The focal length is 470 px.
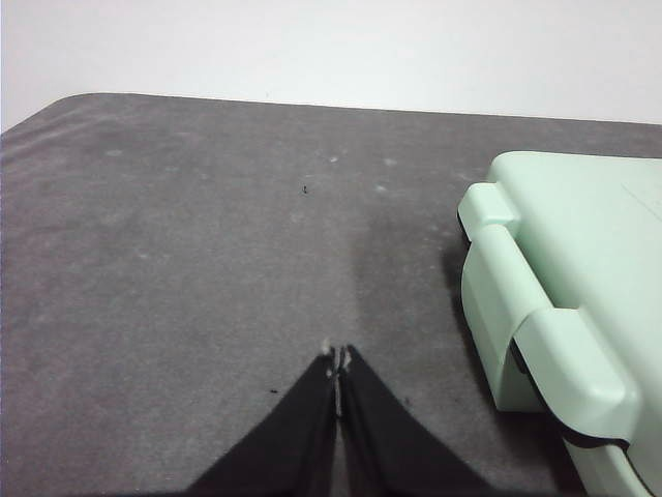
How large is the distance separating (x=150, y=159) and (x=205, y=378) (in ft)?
1.007

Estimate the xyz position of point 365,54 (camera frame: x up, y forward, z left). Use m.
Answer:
(0.266, 0.643, -0.037)

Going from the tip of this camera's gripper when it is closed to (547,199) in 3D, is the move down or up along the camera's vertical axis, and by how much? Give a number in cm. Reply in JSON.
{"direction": "up", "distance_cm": 5.8}

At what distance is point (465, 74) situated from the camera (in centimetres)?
66.0

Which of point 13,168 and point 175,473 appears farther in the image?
point 13,168

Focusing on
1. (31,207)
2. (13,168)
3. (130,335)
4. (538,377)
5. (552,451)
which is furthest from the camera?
(13,168)

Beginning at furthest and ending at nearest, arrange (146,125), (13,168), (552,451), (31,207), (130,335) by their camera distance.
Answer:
1. (146,125)
2. (13,168)
3. (31,207)
4. (130,335)
5. (552,451)

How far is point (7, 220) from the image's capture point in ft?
1.233

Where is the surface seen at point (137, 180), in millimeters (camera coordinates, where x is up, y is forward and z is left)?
(65, 447, 191)

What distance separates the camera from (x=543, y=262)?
23.8 cm

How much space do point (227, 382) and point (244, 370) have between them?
0.012 metres

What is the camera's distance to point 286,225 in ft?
1.302

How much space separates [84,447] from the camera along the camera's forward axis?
0.720ft

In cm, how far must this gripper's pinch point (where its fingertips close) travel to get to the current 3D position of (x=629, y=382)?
11.5

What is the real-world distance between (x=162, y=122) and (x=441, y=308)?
436 millimetres

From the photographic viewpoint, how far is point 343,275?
0.343 meters

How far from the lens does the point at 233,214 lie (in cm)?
40.6

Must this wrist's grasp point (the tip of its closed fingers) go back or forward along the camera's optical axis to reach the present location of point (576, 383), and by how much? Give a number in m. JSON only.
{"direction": "forward", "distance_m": 0.051}

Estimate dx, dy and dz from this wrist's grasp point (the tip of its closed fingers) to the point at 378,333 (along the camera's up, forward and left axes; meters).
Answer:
(-0.024, 0.172, -0.024)

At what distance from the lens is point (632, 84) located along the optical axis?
67.0 cm

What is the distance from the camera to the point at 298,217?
40.8 centimetres

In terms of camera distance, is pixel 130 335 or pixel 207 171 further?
pixel 207 171

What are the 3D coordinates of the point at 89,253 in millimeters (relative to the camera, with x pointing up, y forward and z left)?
(-3, 346, 182)

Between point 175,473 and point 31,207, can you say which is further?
point 31,207

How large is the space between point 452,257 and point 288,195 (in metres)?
0.165

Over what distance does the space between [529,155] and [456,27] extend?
14.70 inches

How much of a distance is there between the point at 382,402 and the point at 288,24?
628 millimetres
